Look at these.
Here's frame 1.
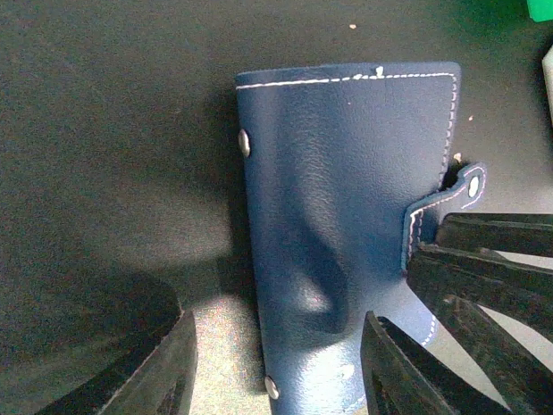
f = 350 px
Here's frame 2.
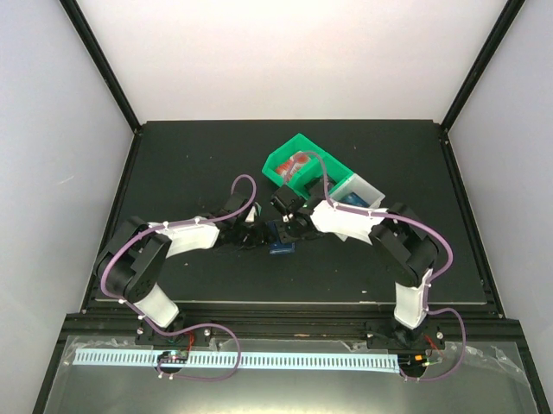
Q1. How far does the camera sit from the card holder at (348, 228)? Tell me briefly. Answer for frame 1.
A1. 0.097 m from the camera.

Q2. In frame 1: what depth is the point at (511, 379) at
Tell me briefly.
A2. Looks like 0.094 m.

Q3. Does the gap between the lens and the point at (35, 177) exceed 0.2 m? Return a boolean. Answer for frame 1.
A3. false

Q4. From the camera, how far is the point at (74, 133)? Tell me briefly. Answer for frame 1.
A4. It's roughly 0.074 m from the lens.

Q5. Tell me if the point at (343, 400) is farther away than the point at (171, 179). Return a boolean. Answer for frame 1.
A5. true

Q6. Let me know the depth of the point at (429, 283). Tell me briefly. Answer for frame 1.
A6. The camera is 0.108 m from the point at (429, 283).

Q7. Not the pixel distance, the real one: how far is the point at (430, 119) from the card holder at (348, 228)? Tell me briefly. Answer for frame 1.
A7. Roughly 0.046 m.

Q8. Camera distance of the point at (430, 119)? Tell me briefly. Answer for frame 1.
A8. It's about 0.111 m away.

